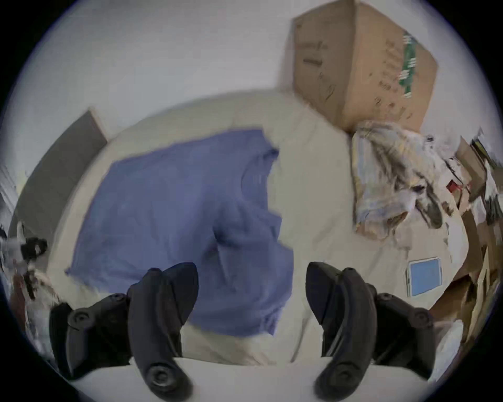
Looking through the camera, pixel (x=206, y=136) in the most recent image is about 17 in away.
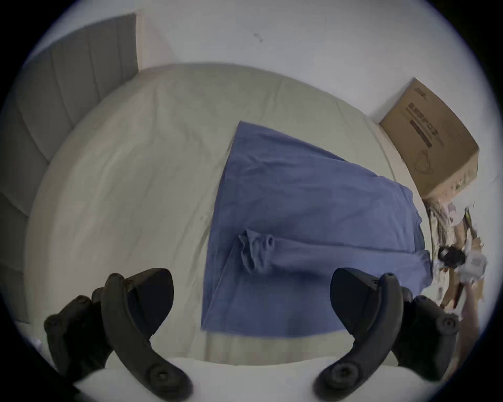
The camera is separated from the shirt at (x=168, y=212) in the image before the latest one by 11 in.
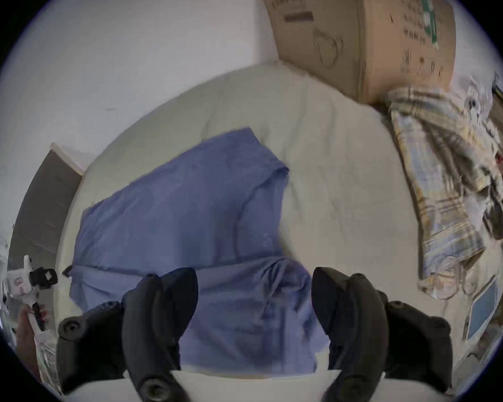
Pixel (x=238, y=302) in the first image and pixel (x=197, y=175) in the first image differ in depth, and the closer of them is pixel (x=238, y=302) in the first image.
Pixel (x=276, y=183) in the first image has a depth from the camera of 12 in.
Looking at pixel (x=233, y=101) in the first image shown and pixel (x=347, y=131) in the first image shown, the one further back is pixel (x=233, y=101) in the first image shown.
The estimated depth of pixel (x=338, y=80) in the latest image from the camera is 12 in.
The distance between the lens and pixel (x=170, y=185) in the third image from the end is 13 in.
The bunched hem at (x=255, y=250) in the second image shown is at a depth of 7 in.
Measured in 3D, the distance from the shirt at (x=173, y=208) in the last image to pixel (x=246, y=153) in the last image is 6 in.
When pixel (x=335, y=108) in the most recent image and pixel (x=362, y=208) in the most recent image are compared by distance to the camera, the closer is pixel (x=362, y=208) in the most recent image.
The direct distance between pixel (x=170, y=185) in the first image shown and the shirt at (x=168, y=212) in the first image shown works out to 3 in.
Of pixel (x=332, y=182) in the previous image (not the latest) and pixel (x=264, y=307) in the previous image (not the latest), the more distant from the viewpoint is pixel (x=332, y=182) in the previous image (not the latest).
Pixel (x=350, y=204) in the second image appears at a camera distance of 9 in.
